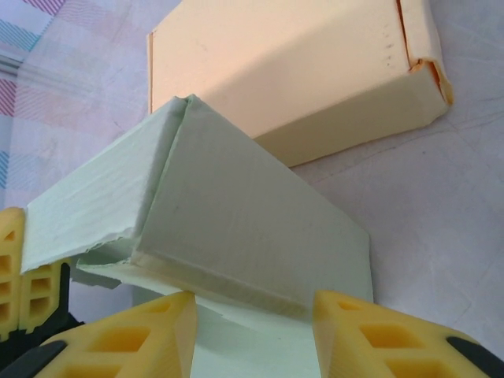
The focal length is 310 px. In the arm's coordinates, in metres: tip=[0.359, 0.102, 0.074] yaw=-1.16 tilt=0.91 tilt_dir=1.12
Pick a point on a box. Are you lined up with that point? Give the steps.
Box: pixel (319, 78)
Where the gripper would land if lowered vertically: (253, 306)
Error right in the image ≈ 0.017 m
Error up in the image ≈ 0.077 m
Image right, in the arm's axes = (cos(yaw), sin(yaw)) = (cos(-1.16), sin(-1.16)) = (0.399, -0.917)
Image up, in the arm's axes = (-sin(yaw), cos(yaw)) = (0.917, 0.399)
Move = error right × image right + error up × image up = 0.017 × (0.399, -0.917) + 0.077 × (0.917, 0.399) = (0.077, 0.015) m
Goal = tip + move = (0.359, 0.102) + (0.077, 0.015) = (0.436, 0.117) m
Length of the move = √(0.077² + 0.015²) = 0.078 m
Lined up (within 0.02 m)? 0.078 ≥ 0.02, so no
